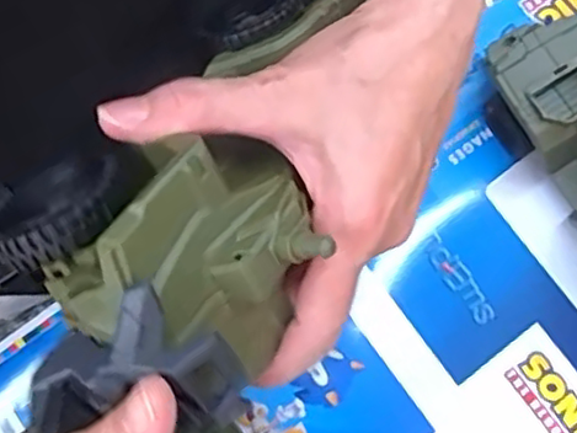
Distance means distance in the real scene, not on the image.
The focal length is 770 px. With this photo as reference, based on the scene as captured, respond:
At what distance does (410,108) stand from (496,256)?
11.71 inches

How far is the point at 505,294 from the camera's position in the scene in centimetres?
52.0

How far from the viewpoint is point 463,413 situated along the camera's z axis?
0.505 m

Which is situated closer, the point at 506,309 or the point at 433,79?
the point at 433,79

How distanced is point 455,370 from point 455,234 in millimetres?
90

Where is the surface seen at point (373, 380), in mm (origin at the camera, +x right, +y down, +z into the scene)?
(57, 106, 512)

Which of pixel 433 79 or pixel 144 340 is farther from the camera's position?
pixel 433 79

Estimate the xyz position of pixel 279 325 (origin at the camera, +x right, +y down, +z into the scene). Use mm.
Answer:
(-2, 36, 263)

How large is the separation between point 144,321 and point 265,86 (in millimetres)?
84

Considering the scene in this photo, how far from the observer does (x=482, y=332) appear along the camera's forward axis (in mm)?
516

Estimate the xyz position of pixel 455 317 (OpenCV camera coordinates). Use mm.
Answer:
(113, 67, 518)

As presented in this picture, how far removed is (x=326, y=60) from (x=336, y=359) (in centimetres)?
30.4

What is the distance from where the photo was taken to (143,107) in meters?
0.240

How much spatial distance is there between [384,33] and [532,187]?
31.1 cm

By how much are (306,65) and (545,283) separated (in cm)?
33.4

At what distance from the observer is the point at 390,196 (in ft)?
0.830

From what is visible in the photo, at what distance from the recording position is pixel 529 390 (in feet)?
1.666

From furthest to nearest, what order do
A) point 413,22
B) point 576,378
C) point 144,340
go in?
point 576,378, point 413,22, point 144,340

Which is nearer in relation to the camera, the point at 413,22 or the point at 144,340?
the point at 144,340

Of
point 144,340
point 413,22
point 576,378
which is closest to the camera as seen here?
point 144,340

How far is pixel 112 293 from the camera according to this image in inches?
8.67

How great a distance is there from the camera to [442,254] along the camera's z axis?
1.717 feet

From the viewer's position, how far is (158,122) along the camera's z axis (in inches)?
9.41
